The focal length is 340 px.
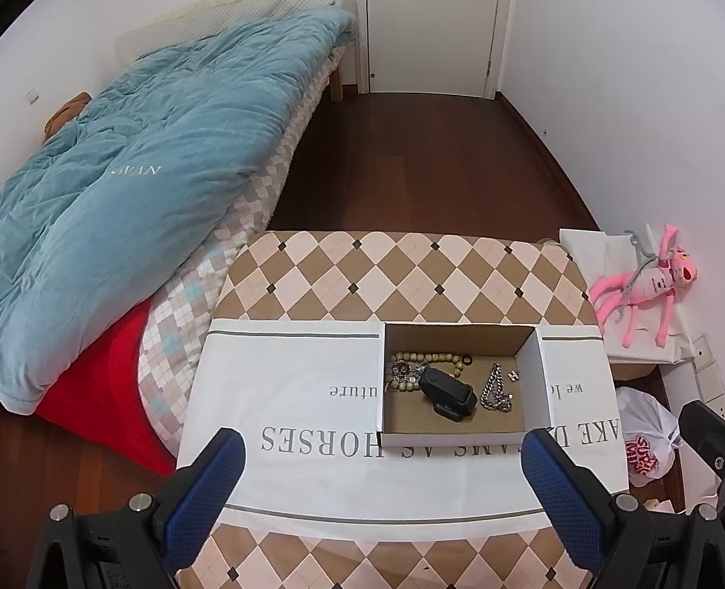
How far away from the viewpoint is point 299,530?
291mm

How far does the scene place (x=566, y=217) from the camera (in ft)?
4.06

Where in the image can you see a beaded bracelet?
(422, 358)

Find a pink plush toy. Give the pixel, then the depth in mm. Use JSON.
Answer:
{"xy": [647, 283], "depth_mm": 666}

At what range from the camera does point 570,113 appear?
44.74 inches

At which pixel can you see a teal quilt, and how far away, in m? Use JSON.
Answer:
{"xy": [131, 190], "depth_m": 0.396}

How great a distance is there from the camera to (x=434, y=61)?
70.61 inches

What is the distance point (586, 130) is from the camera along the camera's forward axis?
40.97 inches

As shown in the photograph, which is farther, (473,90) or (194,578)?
(473,90)

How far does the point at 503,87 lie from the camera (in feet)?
6.02

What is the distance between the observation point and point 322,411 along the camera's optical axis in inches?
14.69

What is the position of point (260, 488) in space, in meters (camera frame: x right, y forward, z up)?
(-0.118, 0.319, -0.213)

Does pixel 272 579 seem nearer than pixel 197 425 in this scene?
Yes

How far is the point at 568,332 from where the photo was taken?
41.4 cm

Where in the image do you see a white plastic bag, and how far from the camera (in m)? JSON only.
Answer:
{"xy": [647, 442], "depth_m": 0.521}

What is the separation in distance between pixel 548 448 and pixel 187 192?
525 mm

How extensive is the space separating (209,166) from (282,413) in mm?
394

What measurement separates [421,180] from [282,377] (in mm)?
1188

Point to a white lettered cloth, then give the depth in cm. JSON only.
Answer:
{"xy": [290, 398], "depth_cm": 38.3}

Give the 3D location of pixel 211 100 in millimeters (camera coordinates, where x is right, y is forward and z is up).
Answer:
(-314, 567, 413)

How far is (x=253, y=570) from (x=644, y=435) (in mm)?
855

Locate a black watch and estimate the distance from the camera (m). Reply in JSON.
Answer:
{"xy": [447, 390], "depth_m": 0.327}

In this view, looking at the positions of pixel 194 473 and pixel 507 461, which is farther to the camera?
pixel 507 461
